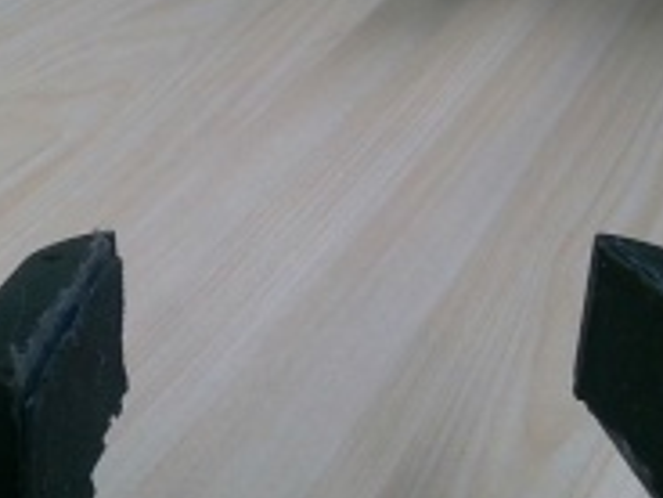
Query: How far are the spot at pixel 484,196 and the spot at pixel 585,95 from each other? [cm] Round it. Reply in plain English.
Result: It's about 7 centimeters.
Query: What's the range from the camera to the spot at pixel 12,16? [cm] Round it. Reply in plain English.
Result: Looks like 28 centimeters.
Query: what is distance between the spot at pixel 59,474 and the spot at pixel 398,52
[cm] Round it. Reply in plain English.
Result: Close to 23 centimeters.
Query: Which lies at a shorter distance from the camera: the spot at pixel 59,474 or the spot at pixel 517,250? Reply in plain English.
Result: Looks like the spot at pixel 59,474.
